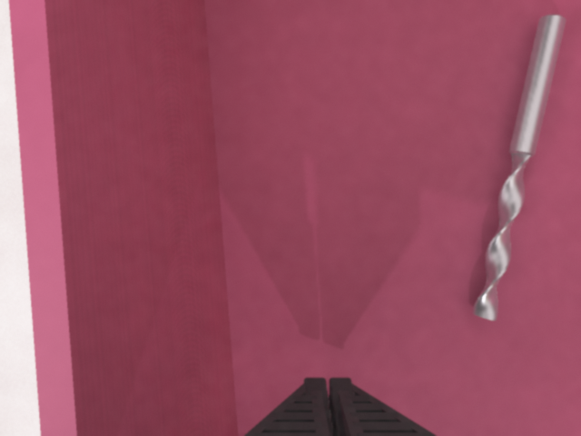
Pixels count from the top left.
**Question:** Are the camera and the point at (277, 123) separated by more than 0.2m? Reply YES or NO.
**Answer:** NO.

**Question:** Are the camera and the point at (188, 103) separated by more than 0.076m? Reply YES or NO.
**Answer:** YES.

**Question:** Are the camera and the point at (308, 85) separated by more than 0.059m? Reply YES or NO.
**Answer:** YES.

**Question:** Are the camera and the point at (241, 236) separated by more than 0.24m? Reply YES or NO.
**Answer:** NO.

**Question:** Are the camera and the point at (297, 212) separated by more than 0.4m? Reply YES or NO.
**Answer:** NO.

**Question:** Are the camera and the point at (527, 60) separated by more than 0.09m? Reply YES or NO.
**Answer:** YES.

